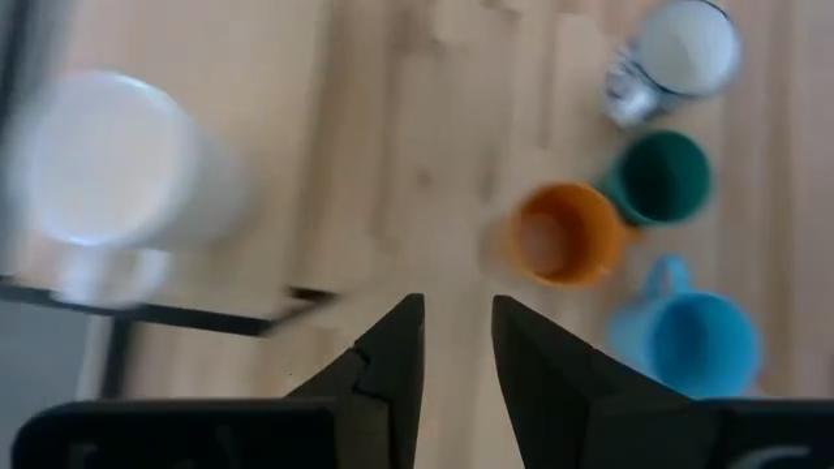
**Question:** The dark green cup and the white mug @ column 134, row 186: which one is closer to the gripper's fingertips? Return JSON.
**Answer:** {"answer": "white mug"}

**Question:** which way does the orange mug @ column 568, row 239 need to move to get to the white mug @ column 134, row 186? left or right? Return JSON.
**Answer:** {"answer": "left"}

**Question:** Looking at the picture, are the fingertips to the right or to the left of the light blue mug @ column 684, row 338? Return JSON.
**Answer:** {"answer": "left"}

